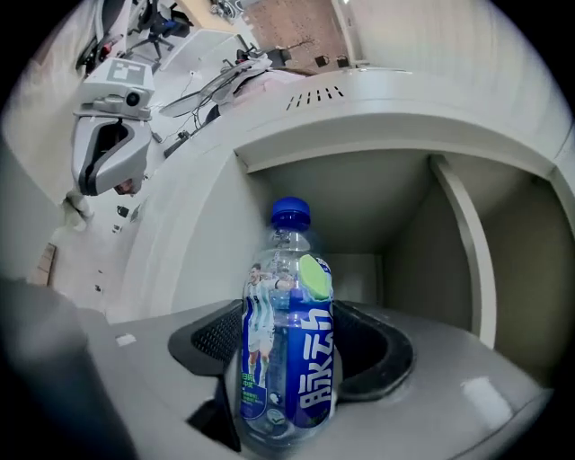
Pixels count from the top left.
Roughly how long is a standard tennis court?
About 23.8 metres (78 feet)

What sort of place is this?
An indoor room, possibly a workspace

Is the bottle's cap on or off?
On

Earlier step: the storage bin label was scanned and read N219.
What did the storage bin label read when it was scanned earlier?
N219

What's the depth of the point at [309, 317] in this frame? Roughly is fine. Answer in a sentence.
The point at [309, 317] lies at roughly 8 cm from the camera.

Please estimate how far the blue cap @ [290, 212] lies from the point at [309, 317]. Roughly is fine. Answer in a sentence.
In the real scene, the blue cap @ [290, 212] and the point at [309, 317] are separated by 9 cm, point to point.

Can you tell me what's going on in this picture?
A gripper with dark pads holds a plastic drink bottle with a blue and white label in front of a pale, open compartment, with a cluttered room in the background.

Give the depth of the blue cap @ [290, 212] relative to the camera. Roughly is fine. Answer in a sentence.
The estimated depth of the blue cap @ [290, 212] from the camera is 13 cm.

